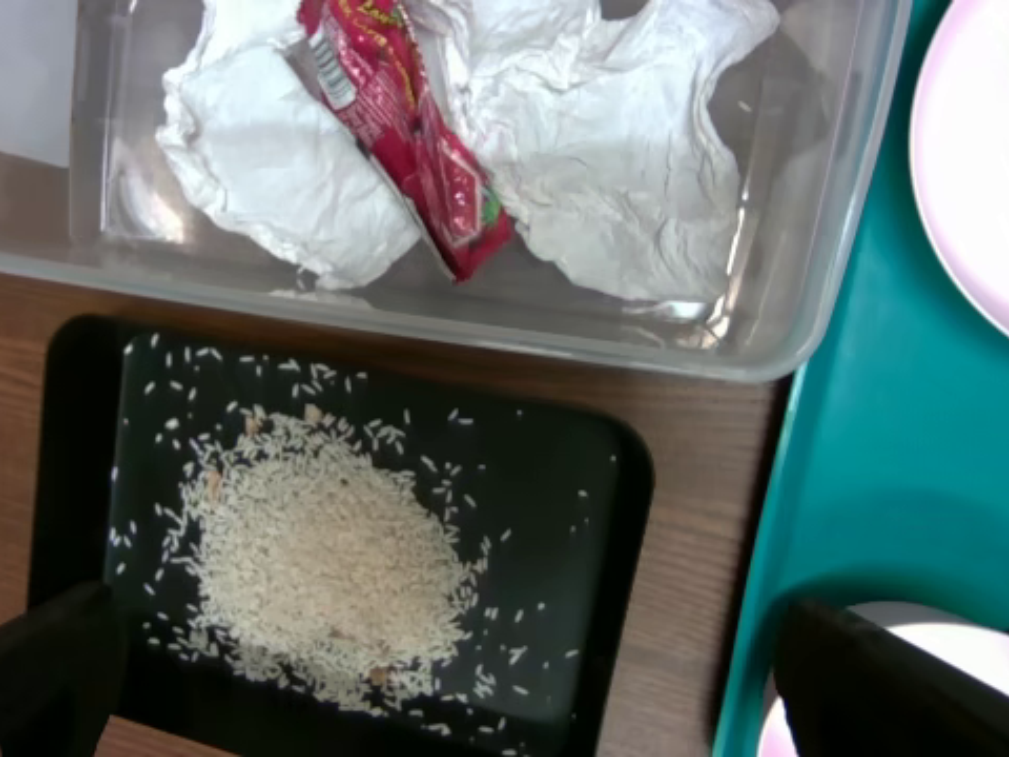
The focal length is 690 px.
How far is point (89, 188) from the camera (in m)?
0.326
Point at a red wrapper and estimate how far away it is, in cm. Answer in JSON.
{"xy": [371, 66], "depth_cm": 26.9}
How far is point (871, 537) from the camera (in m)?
0.277
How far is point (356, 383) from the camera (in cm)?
31.7
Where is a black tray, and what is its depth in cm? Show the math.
Pixel: (558, 451)
Endpoints: (36, 509), (622, 622)
Span in pixels = √((622 − 36)² + (622 − 509)²) = 597 px
Physical span ≈ 27.7 cm
Depth = focal length × physical span / span in pixels = 690 × 27.7 / 597 = 32.0 cm
